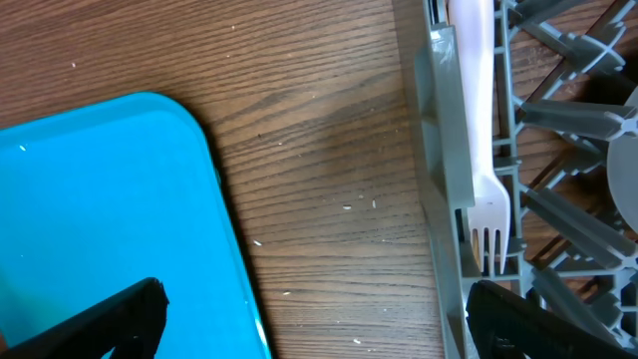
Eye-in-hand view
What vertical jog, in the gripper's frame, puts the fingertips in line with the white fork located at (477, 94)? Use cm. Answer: 4.1 centimetres up
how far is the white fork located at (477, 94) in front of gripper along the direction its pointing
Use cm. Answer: 10.3 centimetres
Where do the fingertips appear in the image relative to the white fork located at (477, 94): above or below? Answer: below
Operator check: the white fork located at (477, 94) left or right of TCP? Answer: right
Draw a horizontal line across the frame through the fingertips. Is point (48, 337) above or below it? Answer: below
